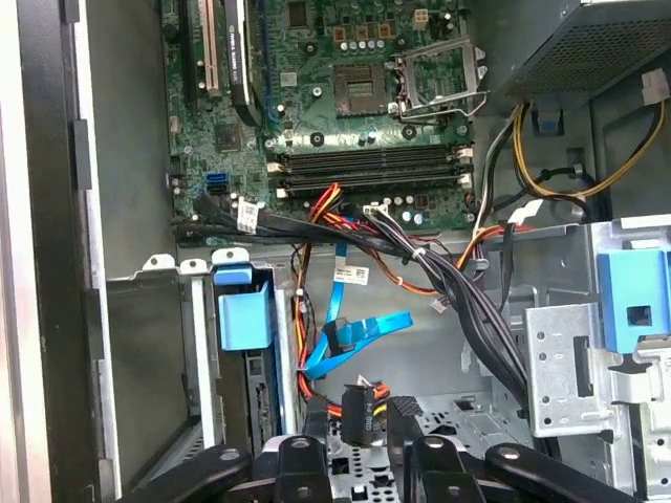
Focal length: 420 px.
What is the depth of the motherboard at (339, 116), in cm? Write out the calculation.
Physical span ≈ 24.2 cm
Edges: (169, 116), (468, 116)
Span in pixels = 468 - 169 = 299 px
Depth = focal length * physical span / span in pixels = 420 * 24.2 / 299 = 34.0 cm
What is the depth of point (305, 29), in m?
0.340
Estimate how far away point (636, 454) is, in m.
0.196
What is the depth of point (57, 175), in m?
0.179
